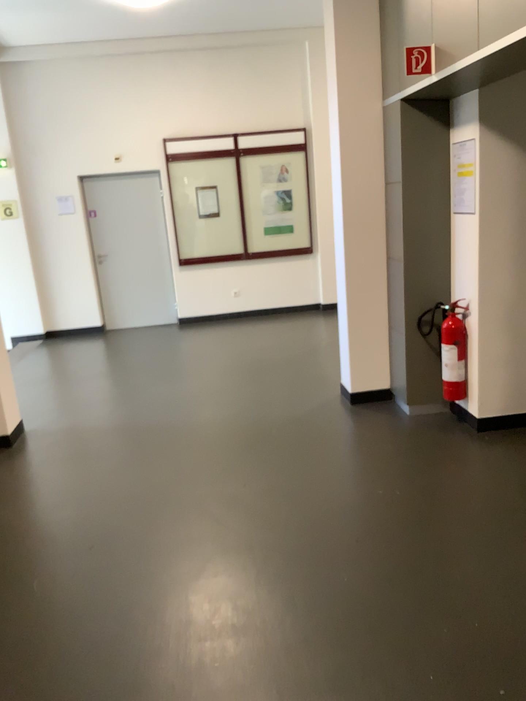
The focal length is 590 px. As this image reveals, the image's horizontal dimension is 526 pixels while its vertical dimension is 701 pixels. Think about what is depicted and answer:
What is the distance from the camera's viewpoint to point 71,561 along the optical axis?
2719mm

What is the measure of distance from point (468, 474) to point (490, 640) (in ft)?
4.13

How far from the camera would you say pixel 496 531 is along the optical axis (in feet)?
8.81

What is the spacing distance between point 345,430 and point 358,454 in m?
0.41

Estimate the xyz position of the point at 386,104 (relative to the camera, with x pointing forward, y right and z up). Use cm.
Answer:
(366, 77, 149)

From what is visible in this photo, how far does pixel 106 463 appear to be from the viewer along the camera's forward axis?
375cm

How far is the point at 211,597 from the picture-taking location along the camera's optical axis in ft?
7.87

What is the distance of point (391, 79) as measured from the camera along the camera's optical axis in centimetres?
365

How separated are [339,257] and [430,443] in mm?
1447

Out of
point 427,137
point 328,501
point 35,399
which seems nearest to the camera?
point 328,501

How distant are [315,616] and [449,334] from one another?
7.39 feet

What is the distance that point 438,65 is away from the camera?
2.93 m

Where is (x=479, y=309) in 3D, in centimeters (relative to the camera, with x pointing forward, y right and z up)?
(358, 132, 20)

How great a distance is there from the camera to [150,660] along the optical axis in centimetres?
210

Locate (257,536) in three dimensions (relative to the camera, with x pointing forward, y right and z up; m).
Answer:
(2.80, -0.02, -0.92)

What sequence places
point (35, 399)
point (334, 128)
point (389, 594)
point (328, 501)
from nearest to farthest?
point (389, 594)
point (328, 501)
point (334, 128)
point (35, 399)

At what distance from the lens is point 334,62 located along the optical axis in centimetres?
391

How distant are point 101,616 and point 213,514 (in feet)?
2.67

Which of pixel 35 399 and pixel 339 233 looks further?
pixel 35 399

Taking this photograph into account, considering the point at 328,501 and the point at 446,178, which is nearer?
the point at 328,501

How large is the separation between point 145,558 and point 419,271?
99.8 inches

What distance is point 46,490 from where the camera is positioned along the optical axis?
3436mm

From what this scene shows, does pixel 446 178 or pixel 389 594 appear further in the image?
pixel 446 178
